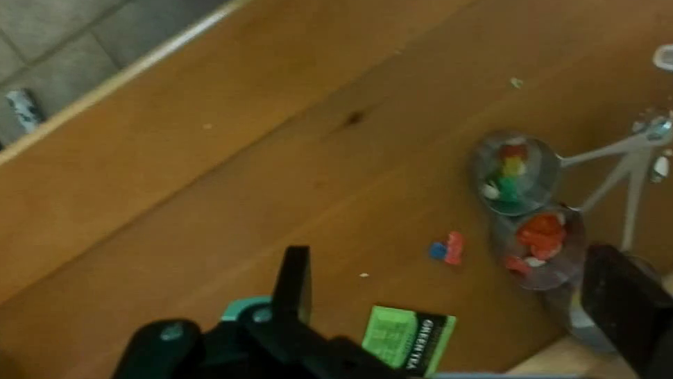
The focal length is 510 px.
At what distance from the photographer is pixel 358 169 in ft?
1.264

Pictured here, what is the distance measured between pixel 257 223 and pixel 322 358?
303 millimetres

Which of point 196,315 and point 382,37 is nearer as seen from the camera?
point 382,37

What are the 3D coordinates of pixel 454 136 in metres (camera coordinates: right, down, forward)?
(0.090, -0.040, 0.386)

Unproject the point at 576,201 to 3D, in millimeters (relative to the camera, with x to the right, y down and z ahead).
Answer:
(198, 10, 415)

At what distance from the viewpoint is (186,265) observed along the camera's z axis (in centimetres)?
39.3

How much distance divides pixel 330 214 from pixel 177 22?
0.956 meters

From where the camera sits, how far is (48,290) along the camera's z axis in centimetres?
38.7

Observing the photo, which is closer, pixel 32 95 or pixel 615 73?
pixel 615 73

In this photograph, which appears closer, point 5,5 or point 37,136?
point 37,136

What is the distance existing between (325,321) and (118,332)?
0.535ft

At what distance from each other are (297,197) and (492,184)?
0.151m

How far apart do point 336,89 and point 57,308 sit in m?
0.268

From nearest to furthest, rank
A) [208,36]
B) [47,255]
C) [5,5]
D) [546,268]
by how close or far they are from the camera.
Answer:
[208,36] → [47,255] → [546,268] → [5,5]

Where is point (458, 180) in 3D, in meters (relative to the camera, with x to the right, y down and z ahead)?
(0.096, -0.007, 0.398)

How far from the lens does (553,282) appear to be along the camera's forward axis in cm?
40.3

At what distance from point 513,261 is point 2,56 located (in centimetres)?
121.6

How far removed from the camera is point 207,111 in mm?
360

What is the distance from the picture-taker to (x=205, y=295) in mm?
402

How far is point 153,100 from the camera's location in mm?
354

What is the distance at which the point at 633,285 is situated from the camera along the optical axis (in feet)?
0.427

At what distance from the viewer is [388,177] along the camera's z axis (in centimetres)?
39.0

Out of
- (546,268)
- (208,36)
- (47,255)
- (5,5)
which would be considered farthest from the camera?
(5,5)
